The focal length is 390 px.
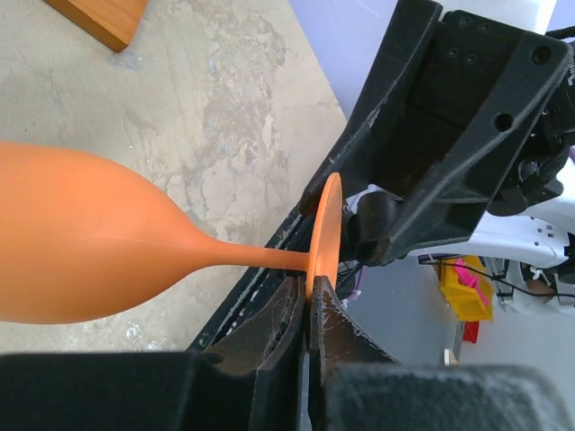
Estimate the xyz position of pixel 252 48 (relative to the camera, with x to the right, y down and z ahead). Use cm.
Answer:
(-4.6, -22.8, 53.7)

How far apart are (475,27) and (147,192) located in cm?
16.8

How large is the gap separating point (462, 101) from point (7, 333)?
0.32 metres

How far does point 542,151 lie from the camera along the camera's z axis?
0.26 meters

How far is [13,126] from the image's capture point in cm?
30.7

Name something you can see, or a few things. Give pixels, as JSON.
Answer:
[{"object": "orange wine glass", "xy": [32, 233]}]

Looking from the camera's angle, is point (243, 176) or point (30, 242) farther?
point (243, 176)

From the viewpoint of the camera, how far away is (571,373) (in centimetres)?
208.4

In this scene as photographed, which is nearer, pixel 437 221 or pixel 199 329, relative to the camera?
pixel 437 221

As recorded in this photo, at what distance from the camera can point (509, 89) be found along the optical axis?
0.16 m

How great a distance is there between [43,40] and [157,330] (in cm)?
25.9

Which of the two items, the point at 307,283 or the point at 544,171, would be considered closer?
the point at 307,283

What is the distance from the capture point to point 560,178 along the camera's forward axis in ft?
1.03

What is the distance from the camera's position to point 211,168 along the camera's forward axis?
44.3cm

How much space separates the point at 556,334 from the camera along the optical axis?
2259mm

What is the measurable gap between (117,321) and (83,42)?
0.24 metres

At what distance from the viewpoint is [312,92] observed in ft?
2.08

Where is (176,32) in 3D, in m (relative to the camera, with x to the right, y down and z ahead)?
(-0.121, -0.202, 0.441)
